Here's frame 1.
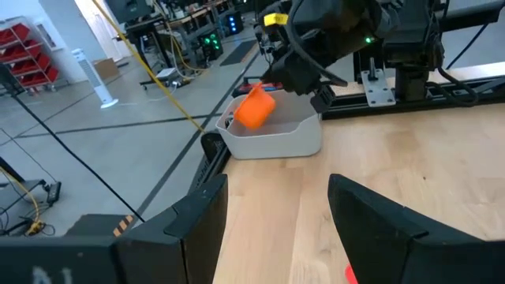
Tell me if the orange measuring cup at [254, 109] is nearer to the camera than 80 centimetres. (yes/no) Yes
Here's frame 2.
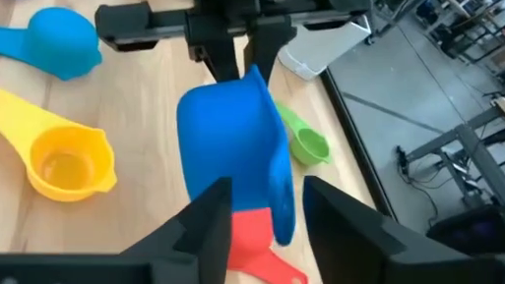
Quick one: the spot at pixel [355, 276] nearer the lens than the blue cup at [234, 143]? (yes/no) Yes
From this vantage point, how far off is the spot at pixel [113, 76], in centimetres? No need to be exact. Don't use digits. Thirty-six centimetres
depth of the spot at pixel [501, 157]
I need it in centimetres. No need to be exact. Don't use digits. Two hundred fifty-four centimetres
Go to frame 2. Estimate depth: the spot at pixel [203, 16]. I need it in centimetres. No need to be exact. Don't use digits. Twenty centimetres
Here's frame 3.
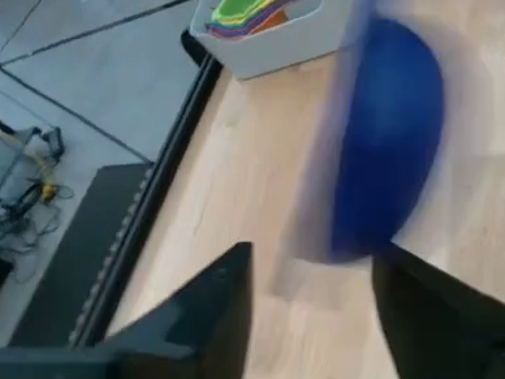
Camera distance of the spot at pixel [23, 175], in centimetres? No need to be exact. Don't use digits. Two hundred fifty-five centimetres
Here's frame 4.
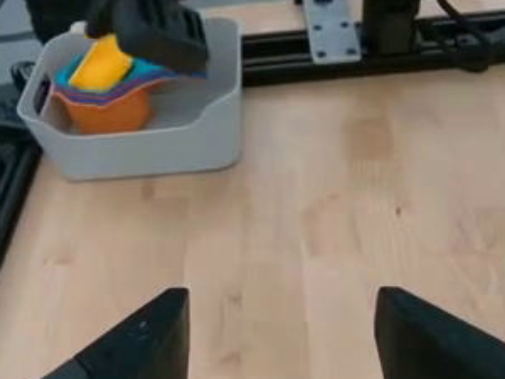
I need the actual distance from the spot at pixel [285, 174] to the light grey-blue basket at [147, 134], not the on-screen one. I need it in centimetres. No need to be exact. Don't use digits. Thirteen centimetres
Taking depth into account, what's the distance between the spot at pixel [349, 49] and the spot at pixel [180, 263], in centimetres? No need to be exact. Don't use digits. Twenty-nine centimetres
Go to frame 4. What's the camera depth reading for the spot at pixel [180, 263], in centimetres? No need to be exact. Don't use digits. Forty-three centimetres
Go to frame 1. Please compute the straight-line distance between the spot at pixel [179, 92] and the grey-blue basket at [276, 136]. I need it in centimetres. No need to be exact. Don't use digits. Three hundred fifty-two centimetres
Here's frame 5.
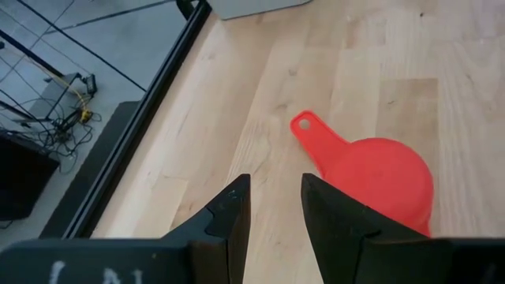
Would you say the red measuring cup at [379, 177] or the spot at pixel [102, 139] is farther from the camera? The spot at pixel [102, 139]
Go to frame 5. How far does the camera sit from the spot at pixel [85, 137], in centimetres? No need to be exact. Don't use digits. Two hundred three centimetres
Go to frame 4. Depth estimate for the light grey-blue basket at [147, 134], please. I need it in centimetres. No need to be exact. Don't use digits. Forty-seven centimetres
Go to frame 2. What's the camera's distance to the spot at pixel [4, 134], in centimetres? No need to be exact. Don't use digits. Twenty-three centimetres
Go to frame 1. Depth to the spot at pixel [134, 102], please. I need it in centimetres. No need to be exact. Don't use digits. Three hundred eighty-nine centimetres
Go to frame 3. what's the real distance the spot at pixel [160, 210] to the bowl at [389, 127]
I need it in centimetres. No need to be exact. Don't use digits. Forty centimetres
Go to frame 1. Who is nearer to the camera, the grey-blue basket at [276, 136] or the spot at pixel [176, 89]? The grey-blue basket at [276, 136]
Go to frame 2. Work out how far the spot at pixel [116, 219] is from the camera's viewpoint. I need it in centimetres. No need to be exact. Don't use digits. Twenty-eight centimetres
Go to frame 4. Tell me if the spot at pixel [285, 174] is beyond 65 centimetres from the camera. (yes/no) No
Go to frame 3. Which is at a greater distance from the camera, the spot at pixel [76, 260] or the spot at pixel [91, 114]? The spot at pixel [91, 114]
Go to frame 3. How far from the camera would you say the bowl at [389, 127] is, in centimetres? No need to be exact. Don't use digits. Nine centimetres
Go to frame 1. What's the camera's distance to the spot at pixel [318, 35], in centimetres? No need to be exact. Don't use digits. Thirty-four centimetres
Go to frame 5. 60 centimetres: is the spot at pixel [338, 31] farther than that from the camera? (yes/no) No
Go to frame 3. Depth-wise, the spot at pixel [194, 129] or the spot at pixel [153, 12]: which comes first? The spot at pixel [194, 129]
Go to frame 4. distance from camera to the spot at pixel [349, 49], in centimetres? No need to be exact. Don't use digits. Fifty-seven centimetres
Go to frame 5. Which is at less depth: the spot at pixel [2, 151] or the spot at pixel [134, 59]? The spot at pixel [2, 151]
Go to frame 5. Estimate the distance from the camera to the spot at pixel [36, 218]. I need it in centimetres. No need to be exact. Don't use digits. One hundred seventy-five centimetres
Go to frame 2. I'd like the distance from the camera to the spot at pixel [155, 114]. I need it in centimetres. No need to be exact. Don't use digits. Thirty-seven centimetres
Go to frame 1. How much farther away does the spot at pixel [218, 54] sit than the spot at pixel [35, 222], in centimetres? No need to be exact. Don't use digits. Two hundred ninety centimetres
